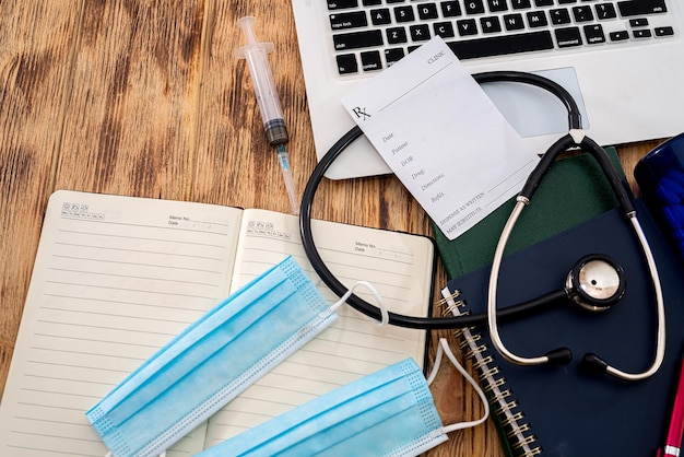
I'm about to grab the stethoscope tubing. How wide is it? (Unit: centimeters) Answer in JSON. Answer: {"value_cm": 26.0}
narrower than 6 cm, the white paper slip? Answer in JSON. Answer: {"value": false}
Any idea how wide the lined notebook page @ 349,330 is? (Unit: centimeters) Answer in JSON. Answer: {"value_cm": 16.0}
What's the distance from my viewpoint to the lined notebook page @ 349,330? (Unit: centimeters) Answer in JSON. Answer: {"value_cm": 76.6}
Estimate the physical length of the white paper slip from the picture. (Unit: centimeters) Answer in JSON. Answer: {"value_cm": 13.5}
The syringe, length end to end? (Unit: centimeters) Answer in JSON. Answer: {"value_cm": 15.9}
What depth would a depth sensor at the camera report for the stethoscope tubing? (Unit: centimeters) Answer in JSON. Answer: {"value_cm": 76.4}
